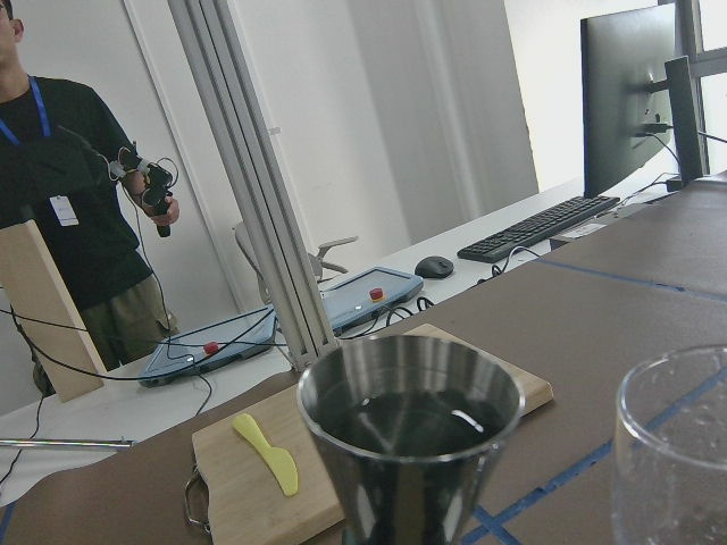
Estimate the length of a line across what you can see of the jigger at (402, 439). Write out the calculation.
True span ~ 6.0 cm
Opposite edges: (311, 439), (506, 439)
Span in pixels = 506 - 311 = 195 px
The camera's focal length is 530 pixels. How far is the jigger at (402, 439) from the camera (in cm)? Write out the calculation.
Distance from the camera = focal length * true span / span in pixels = 530 * 6.0 / 195 = 16.3 cm
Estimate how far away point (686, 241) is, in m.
0.761
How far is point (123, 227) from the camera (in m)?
1.598
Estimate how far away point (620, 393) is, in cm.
17.0
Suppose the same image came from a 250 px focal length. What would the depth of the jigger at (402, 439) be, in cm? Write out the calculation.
Distance from the camera = focal length * true span / span in pixels = 250 * 6.0 / 195 = 7.7 cm
